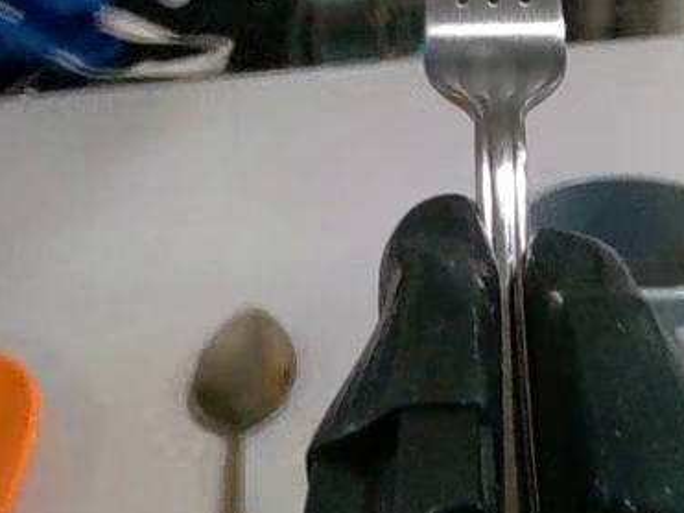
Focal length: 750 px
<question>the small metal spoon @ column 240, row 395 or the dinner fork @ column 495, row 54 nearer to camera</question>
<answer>The dinner fork</answer>
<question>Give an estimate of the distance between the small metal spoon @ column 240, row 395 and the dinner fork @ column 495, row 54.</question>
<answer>21.1 centimeters</answer>
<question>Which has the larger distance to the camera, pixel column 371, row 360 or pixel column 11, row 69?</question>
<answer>Pixel column 11, row 69</answer>
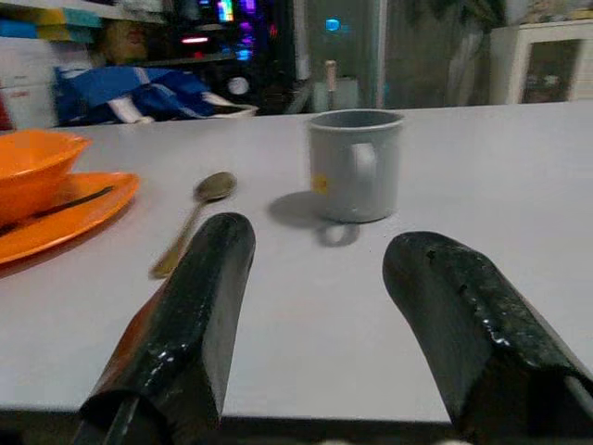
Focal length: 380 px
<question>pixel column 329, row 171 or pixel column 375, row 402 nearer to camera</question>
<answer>Pixel column 375, row 402</answer>
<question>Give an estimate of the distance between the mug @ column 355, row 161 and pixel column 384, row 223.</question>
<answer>5.6 centimeters</answer>
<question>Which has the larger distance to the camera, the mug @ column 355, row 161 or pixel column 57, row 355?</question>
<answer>The mug @ column 355, row 161</answer>
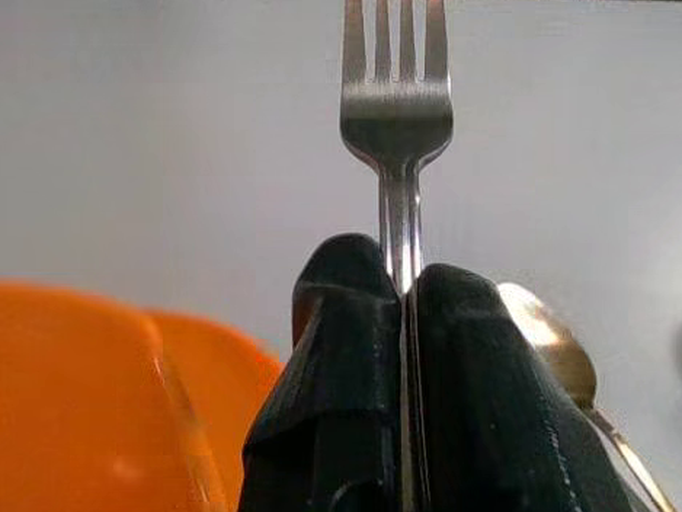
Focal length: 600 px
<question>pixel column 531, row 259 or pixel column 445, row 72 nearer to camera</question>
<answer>Pixel column 445, row 72</answer>
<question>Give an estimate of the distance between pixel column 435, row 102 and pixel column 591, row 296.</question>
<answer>21.2 centimeters</answer>
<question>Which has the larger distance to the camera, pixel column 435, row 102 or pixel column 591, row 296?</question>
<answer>Pixel column 591, row 296</answer>
